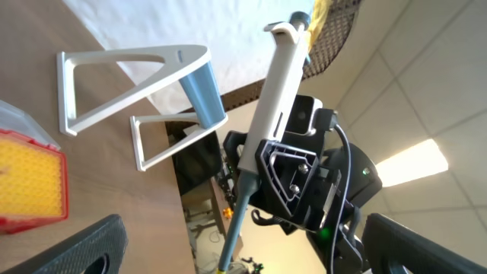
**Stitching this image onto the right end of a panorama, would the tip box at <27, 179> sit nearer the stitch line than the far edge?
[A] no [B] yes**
B

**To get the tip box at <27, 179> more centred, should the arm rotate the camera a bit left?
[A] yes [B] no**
A

